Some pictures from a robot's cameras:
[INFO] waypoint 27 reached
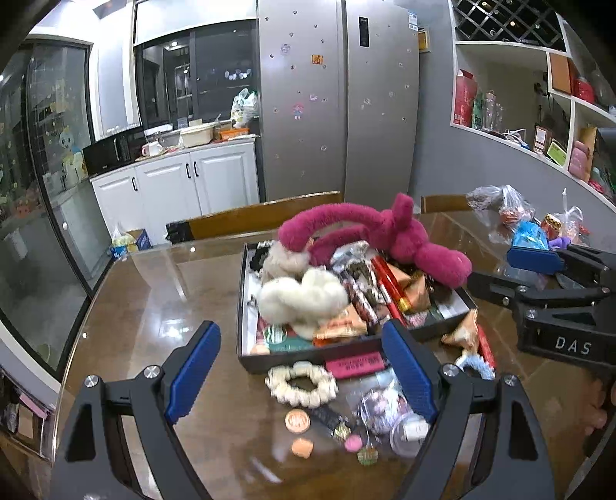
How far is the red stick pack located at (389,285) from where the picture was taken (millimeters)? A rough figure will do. 284
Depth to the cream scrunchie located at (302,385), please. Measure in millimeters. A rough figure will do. 237
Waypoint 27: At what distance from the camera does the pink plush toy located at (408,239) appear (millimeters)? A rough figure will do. 288
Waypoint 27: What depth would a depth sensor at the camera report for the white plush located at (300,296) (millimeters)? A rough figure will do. 245
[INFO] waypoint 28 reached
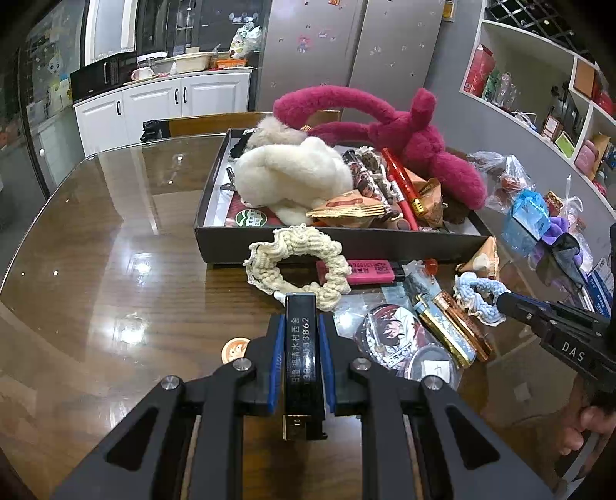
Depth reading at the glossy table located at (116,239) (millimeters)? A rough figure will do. 187
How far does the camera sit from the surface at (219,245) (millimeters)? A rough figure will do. 165
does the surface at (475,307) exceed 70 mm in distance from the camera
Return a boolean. True
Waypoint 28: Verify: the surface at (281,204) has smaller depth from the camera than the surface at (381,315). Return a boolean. False
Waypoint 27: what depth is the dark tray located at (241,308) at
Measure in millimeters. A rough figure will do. 291
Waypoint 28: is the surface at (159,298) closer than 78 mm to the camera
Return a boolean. False
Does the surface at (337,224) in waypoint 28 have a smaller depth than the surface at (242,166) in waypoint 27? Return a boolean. True
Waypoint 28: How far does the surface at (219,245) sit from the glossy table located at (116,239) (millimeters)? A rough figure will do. 132
